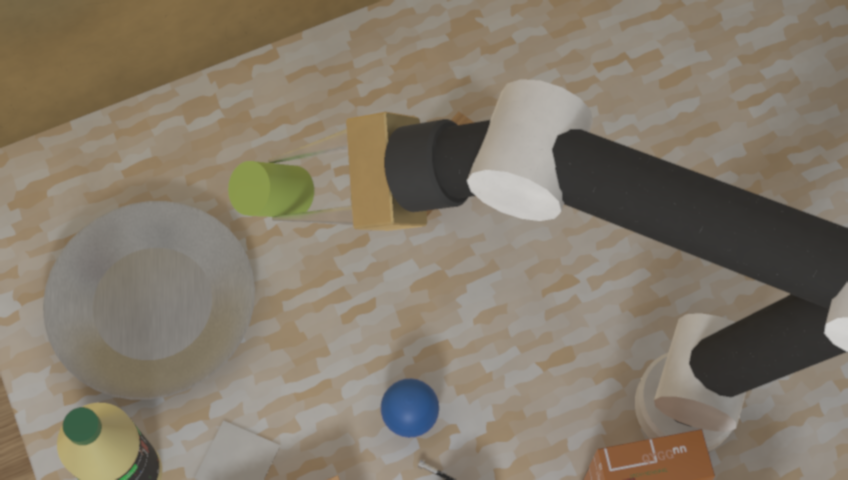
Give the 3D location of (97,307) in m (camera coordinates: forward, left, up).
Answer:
(1.338, 0.330, -0.068)

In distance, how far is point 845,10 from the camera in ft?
4.827

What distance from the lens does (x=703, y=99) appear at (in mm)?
1429

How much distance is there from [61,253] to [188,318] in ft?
0.480

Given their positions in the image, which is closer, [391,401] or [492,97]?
[391,401]

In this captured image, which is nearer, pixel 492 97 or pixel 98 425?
pixel 98 425

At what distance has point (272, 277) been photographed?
1.354m

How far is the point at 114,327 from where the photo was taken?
1.330 m

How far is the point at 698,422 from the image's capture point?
3.923ft

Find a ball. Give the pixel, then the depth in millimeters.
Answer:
(409, 408), 1243 millimeters

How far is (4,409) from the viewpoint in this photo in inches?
75.77

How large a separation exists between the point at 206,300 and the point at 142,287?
0.221 ft

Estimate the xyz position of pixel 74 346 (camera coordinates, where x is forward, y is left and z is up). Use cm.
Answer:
(131.2, 34.6, -10.5)

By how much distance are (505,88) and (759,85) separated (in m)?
0.511

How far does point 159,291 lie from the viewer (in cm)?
134.4

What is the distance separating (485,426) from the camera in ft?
4.241

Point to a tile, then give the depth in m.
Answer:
[237,455], 1.281 m

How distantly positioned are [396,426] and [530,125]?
1.259 feet

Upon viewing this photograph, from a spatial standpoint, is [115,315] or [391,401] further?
[115,315]
